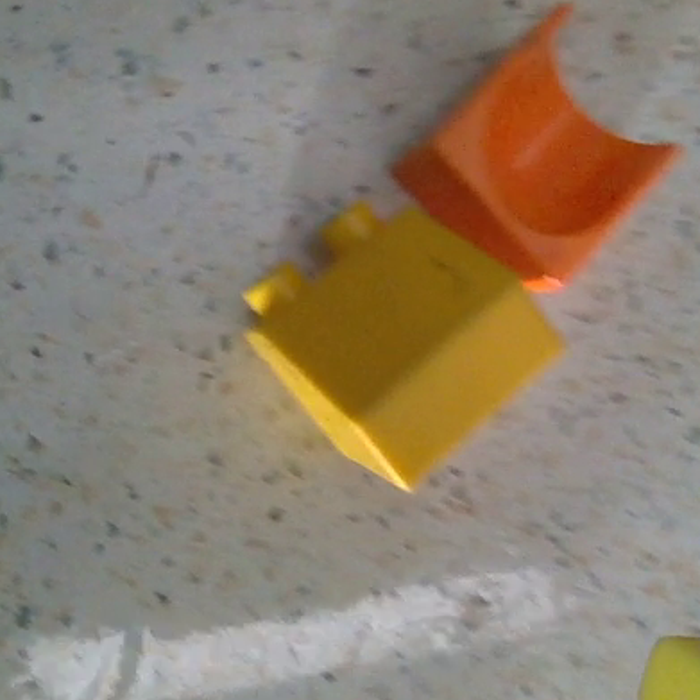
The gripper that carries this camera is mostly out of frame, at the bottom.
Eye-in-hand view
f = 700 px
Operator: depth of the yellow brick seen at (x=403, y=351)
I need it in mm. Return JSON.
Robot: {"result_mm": 96}
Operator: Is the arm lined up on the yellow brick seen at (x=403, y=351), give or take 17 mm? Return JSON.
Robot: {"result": false}
